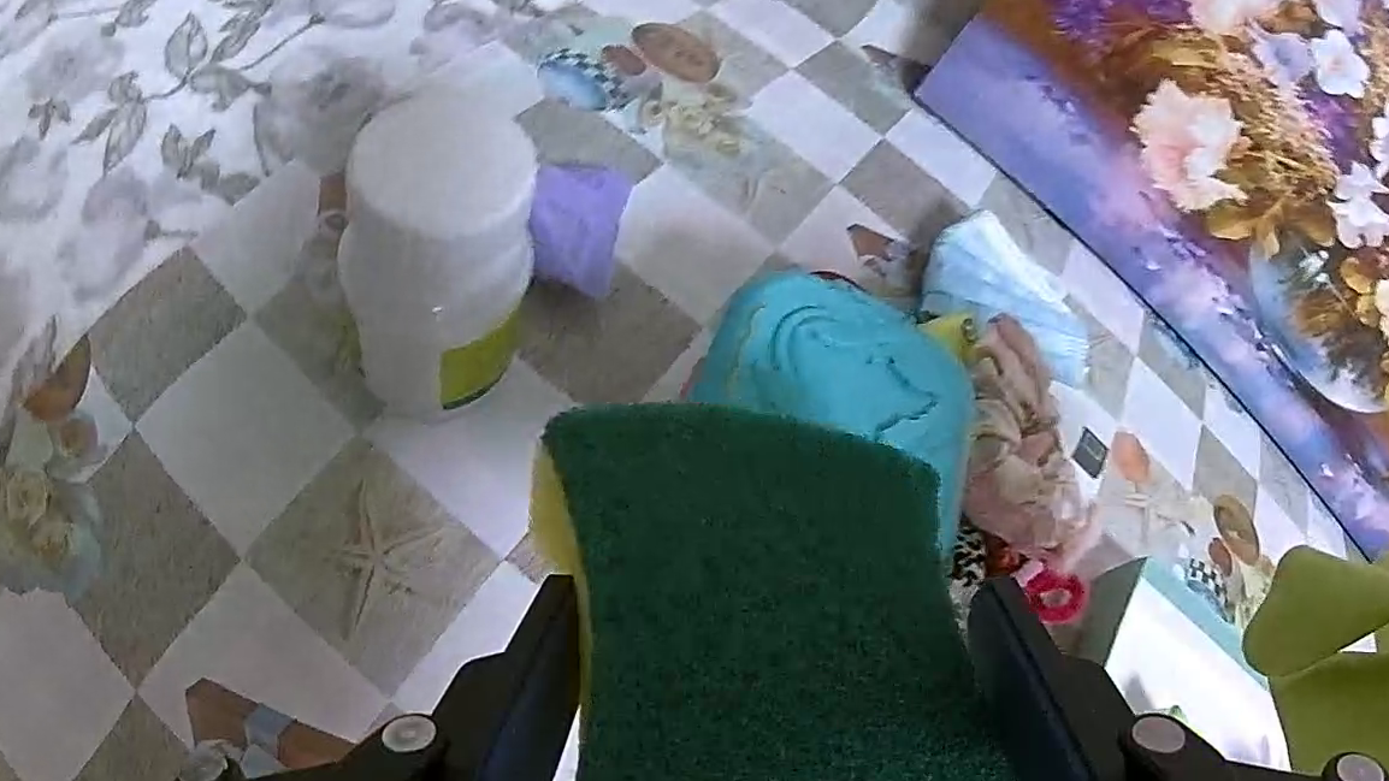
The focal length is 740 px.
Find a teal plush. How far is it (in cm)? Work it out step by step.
Location: (802, 348)
Endpoints: (724, 311), (965, 461)
Size in pixels = √((965 - 724)² + (461 - 311)²) = 284 px
True size ≈ 8.2 cm
Distance from the camera = focal length × true size / size in pixels = 740 × 8.2 / 284 = 21.4 cm
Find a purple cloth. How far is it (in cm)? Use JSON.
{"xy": [574, 201], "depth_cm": 26.6}
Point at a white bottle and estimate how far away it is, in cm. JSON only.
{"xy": [433, 255], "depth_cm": 16.3}
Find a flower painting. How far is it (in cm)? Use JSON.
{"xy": [1283, 59], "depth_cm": 32.9}
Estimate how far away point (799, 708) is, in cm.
9.9
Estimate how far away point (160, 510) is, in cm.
18.1
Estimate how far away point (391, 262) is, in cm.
16.4
